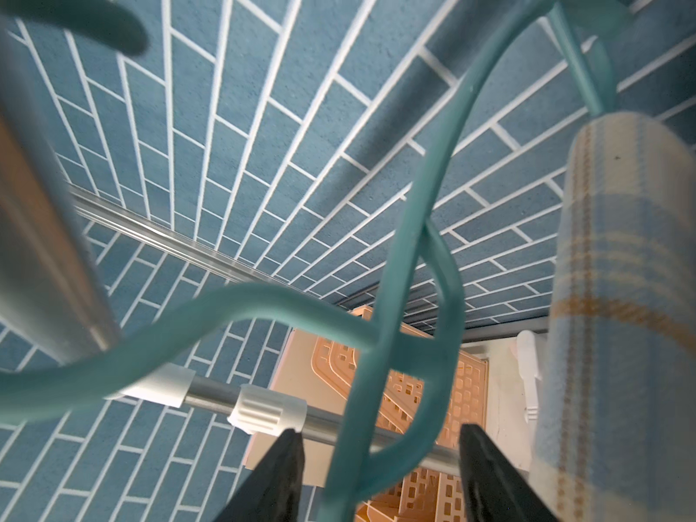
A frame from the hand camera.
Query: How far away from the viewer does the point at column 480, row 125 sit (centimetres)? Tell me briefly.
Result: The point at column 480, row 125 sits about 24.4 cm away.
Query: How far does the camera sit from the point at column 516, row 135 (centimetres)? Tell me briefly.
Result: About 24.2 cm.
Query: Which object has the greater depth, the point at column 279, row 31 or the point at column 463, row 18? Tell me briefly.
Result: The farther one is the point at column 279, row 31.
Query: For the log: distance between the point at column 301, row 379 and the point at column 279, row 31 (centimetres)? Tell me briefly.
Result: Close to 49.0 cm.
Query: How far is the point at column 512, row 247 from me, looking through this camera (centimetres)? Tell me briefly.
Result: 35.7 cm, roughly.
